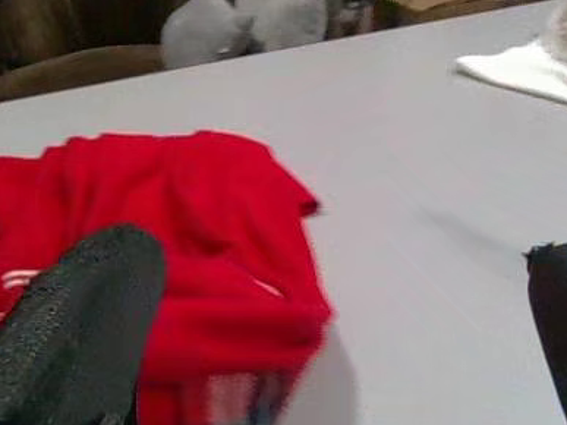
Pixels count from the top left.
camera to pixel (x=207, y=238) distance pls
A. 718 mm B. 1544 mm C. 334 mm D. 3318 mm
C
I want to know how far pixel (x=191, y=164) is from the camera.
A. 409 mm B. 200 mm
A
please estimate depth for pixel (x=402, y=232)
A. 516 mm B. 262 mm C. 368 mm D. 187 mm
C
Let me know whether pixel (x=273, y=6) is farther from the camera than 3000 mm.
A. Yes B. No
B
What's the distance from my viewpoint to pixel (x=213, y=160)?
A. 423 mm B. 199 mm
A
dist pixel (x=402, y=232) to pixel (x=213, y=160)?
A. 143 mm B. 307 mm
A
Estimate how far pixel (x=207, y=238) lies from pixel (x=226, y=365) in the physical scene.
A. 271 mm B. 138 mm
B
